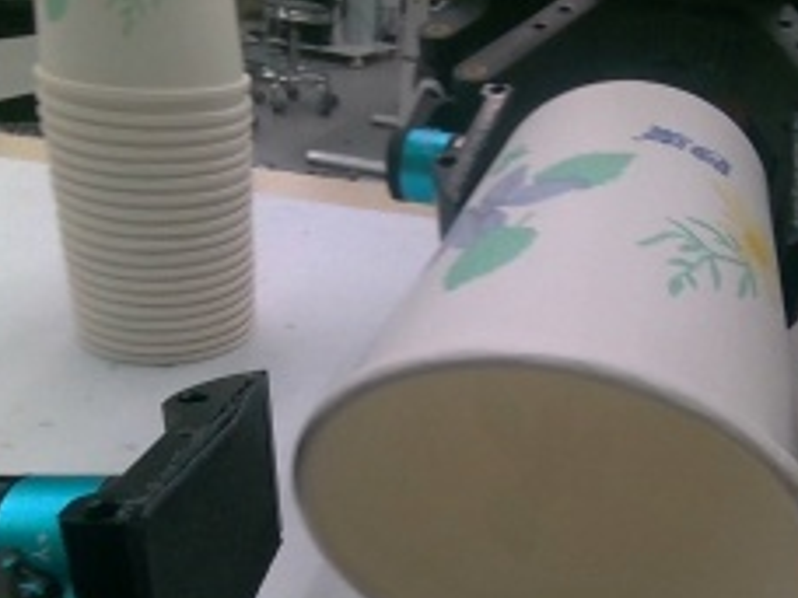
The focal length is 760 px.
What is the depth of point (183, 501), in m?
0.080
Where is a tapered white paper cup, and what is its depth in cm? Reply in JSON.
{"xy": [561, 505], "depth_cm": 9.4}
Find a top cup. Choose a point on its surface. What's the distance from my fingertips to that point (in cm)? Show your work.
Where the fingertips would meet: at (537, 462), depth ≈ 11.4 cm
Top cup: at (131, 40), depth ≈ 24.1 cm
Ahead = object depth - fingertip depth = 24.1 - 11.4 = 12.7 cm
Right of the fingertips ≈ -11.9 cm
Down from the fingertips ≈ -12.7 cm
Total distance = √(ahead² + right² + down²) = √(12.7² + (-11.9)² + (-12.7)²) = 21.5 cm
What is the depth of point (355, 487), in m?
0.101
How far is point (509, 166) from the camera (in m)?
0.127
